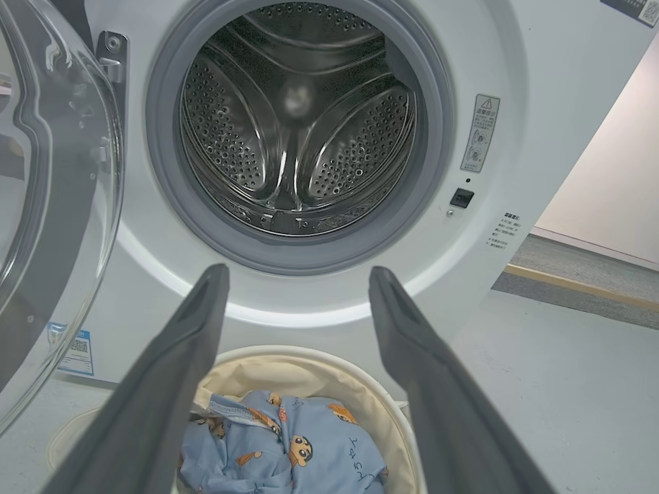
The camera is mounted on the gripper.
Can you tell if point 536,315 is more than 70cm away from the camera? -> yes
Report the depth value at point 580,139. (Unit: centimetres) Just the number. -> 38.3
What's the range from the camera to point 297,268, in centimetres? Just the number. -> 48.3
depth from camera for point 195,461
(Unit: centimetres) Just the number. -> 38.3
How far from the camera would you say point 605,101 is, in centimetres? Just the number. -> 36.0
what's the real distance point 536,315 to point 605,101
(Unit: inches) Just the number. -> 38.6
